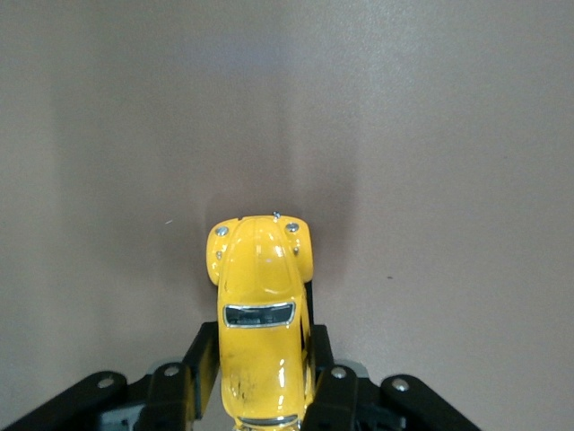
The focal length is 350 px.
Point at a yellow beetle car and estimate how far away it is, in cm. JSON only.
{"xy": [260, 255], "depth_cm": 14.8}
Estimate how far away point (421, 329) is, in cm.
17.7
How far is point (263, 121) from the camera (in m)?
0.163
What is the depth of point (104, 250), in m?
0.172
